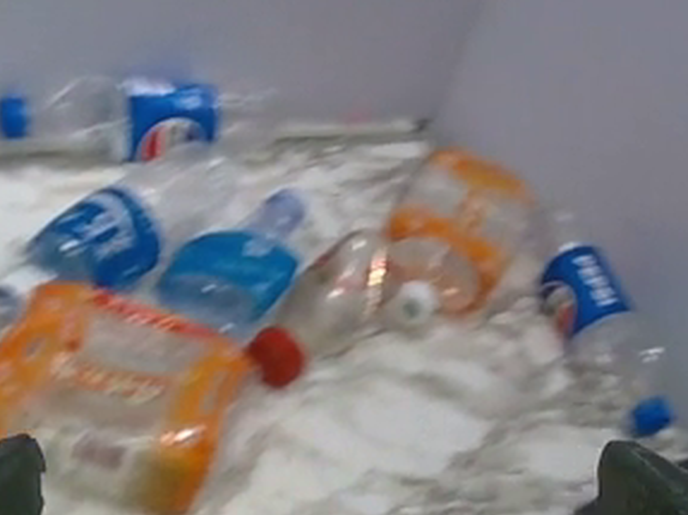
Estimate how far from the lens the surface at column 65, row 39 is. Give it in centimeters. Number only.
72.4
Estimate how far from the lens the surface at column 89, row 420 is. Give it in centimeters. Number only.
51.2
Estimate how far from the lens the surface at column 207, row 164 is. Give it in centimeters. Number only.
77.5
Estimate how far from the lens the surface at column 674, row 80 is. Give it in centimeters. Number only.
79.9
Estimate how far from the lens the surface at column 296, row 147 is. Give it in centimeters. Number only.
88.6
